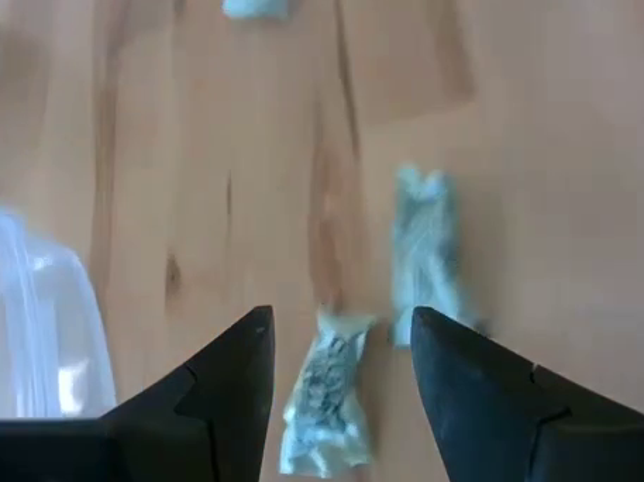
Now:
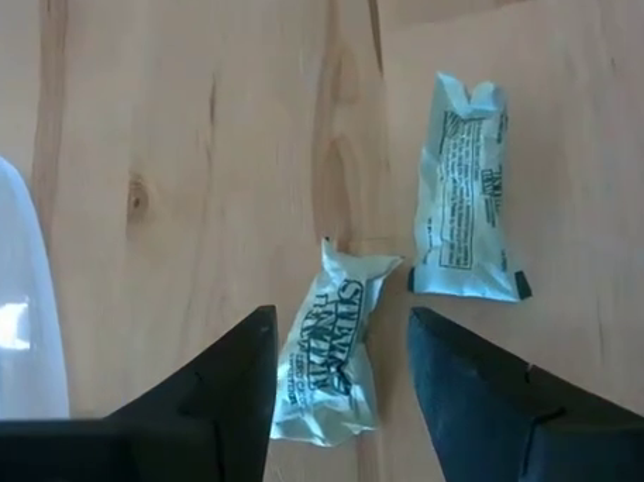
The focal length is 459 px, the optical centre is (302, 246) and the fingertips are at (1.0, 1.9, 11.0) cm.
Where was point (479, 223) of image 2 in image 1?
[438, 285]
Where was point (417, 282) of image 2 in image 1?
[395, 336]
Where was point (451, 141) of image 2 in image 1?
[413, 220]
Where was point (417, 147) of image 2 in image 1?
[389, 225]
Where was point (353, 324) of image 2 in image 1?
[342, 374]
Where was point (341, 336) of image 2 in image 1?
[334, 384]
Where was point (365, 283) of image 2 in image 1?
[349, 340]
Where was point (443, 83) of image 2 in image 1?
[404, 176]
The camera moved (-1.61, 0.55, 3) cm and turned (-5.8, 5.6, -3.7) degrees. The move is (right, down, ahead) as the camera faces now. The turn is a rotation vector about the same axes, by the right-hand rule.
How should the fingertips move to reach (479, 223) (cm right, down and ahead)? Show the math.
Match in image 1: (438, 285)
Lens distortion: small
Corrected for the turn = (438, 285) rotated by (5.8, -5.6, 3.7) degrees = (389, 245)
Shift in x = 389 - 479 = -90 px
Pixels from centre = 389 - 302 = 87 px
Depth = (focal length * move right - pixels from centre * move ahead) / shift = (459 * (-1.61) - 87 * 3) / (-90) = (-738.99 - 261) / (-90) = -999.99 / (-90) = 11.1 cm
Right of the camera = (x - centre x) * depth / focal length = (479 - 302) * 11.1 / 459 = 4.3 cm
Down from the camera = (y - centre y) * depth / focal length = (223 - 246) * 11.1 / 459 = -0.6 cm
Offset = (right, down, depth) - fingertips = (4.3, -0.6, 11.1) - (1.0, 1.9, 11.0) = (3.3, -2.5, 0.1) cm
Would closing now pinch that exact spot? no
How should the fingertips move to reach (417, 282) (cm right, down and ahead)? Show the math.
Match in image 1: (395, 336)
Lens distortion: small
Corrected for the turn = (395, 336) rotated by (5.8, -5.6, 3.7) degrees = (344, 292)
Shift in x = 344 - 417 = -73 px
Pixels from centre = 344 - 302 = 42 px
Depth = (focal length * move right - pixels from centre * move ahead) / shift = (459 * (-1.61) - 42 * 3) / (-73) = (-738.99 - 126) / (-73) = -864.99 / (-73) = 11.8 cm
Right of the camera = (x - centre x) * depth / focal length = (417 - 302) * 11.8 / 459 = 3.0 cm
Down from the camera = (y - centre y) * depth / focal length = (282 - 246) * 11.8 / 459 = 0.9 cm
Offset = (right, down, depth) - fingertips = (3.0, 0.9, 11.8) - (1.0, 1.9, 11.0) = (2.0, -1.0, 0.8) cm
Would closing now pinch that exact spot? maybe
